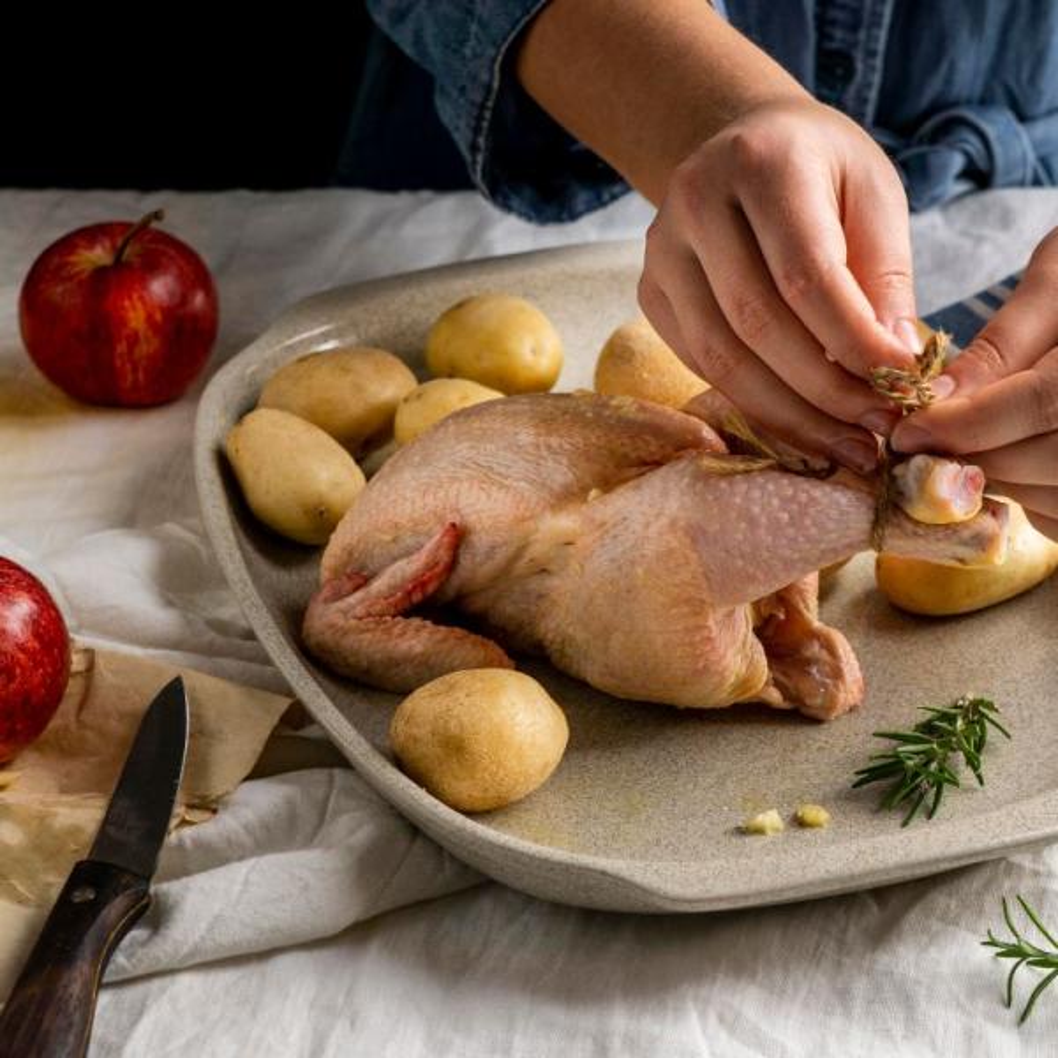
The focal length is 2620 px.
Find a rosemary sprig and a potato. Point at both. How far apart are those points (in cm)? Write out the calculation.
Rosemary sprig: pixel (931, 755), depth ≈ 83.6 cm
Potato: pixel (480, 737), depth ≈ 81.3 cm
Gap in the image plane ≈ 14.4 cm
Depth gap = 83.6 − 81.3 = 2.3 cm
Total distance = √(gap in the image plane² + depth gap²) = √(14.4² + 2.3²) = 14.6 cm
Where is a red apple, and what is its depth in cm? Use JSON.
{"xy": [119, 312], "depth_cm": 107.5}
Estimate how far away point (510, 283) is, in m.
1.10
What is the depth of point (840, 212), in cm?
82.9
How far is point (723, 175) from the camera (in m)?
0.82
